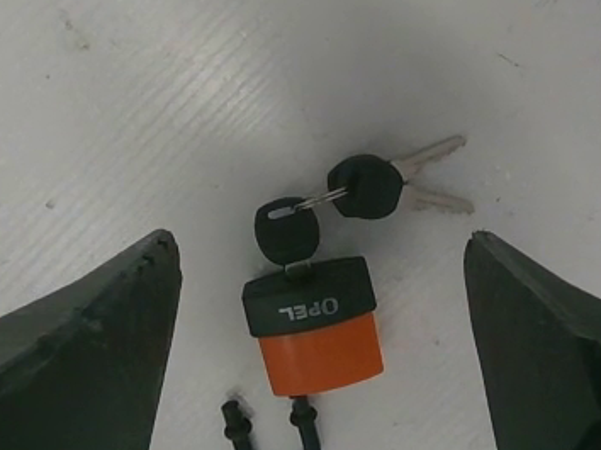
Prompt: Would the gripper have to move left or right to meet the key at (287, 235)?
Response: Left

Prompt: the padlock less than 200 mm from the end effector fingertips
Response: Yep

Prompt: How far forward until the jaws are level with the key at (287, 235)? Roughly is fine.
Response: 48 mm

